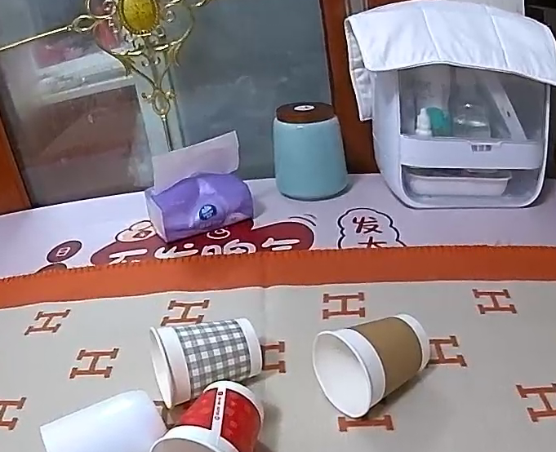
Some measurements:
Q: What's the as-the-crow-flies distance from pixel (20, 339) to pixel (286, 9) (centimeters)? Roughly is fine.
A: 65 cm.
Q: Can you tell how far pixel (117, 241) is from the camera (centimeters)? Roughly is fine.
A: 71 cm.
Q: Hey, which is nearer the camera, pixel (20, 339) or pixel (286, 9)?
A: Pixel (20, 339).
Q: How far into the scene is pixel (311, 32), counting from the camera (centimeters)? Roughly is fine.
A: 80 cm.
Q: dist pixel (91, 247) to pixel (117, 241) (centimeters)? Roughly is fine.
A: 4 cm.
